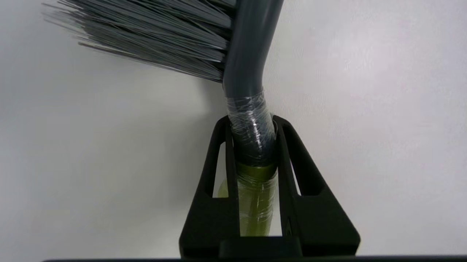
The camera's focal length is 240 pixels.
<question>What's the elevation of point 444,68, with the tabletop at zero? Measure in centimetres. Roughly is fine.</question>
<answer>0 cm.</answer>
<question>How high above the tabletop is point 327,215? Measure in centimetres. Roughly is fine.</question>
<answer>7 cm.</answer>
